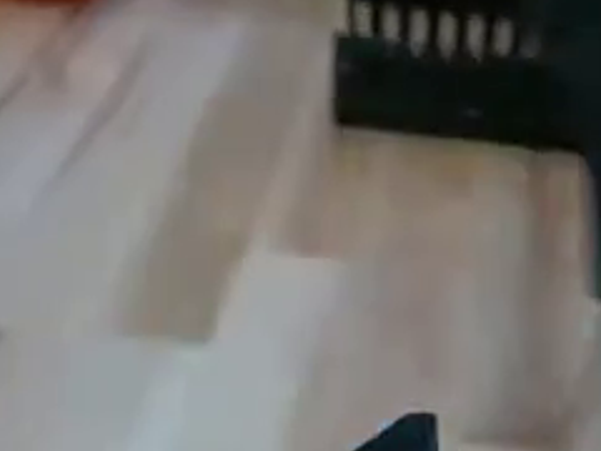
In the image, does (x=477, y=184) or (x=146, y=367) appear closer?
(x=146, y=367)

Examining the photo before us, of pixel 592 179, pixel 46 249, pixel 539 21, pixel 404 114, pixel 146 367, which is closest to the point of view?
pixel 592 179

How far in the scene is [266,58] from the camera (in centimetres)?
45.2

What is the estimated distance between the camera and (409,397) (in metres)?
0.288

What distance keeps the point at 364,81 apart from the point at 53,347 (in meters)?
0.186

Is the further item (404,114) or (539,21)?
(404,114)

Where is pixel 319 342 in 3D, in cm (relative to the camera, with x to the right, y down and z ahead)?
(0.8, 4.4, 30.8)

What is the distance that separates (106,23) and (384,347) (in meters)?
0.260

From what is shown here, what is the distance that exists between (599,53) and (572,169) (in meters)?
0.230

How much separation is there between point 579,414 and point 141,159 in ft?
0.734

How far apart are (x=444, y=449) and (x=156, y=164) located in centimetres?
19.0

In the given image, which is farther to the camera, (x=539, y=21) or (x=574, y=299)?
(x=574, y=299)

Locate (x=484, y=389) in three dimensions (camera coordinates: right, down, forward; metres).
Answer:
(0.067, 0.060, 0.288)

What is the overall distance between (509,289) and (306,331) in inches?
3.34

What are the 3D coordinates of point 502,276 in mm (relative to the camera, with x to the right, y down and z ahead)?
(84, 21, 331)

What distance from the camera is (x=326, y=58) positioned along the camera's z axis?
453 millimetres

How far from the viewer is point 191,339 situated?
0.312 metres

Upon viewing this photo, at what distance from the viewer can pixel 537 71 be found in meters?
0.389

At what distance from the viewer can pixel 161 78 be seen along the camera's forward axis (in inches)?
17.20

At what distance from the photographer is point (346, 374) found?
0.297 metres

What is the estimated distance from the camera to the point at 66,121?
0.412 metres

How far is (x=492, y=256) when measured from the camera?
0.340m

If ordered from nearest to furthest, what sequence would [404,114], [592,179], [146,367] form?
[592,179], [146,367], [404,114]
